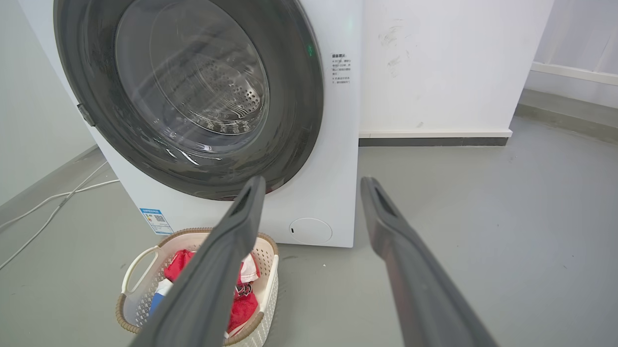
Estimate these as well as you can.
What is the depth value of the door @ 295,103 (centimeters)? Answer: 39.4 centimeters
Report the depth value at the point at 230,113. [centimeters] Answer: 51.9 centimeters
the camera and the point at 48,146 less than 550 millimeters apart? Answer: No
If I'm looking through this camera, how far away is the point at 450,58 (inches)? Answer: 34.7 inches
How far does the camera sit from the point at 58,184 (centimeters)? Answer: 107.4 centimeters
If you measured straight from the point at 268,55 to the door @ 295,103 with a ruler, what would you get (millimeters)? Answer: 81 millimeters
